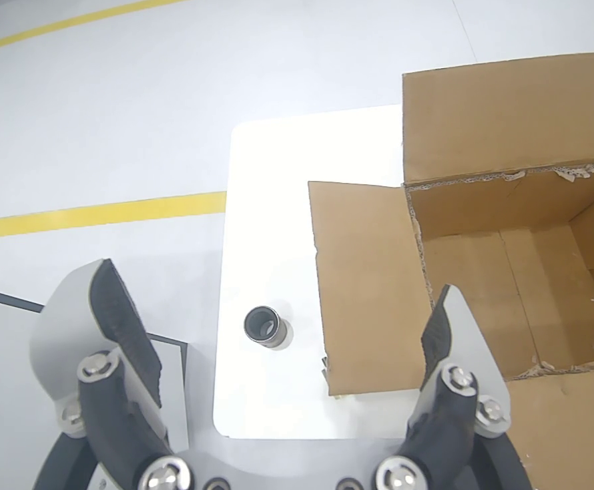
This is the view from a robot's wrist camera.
Of the point at (243, 255) and the point at (165, 148), nearest the camera position is the point at (243, 255).
The distance between the lens and the point at (142, 284) is 1219 millimetres.
The point at (197, 265) sits 1227 millimetres from the camera.
The point at (288, 412) appears at a camera distance of 449 millimetres.
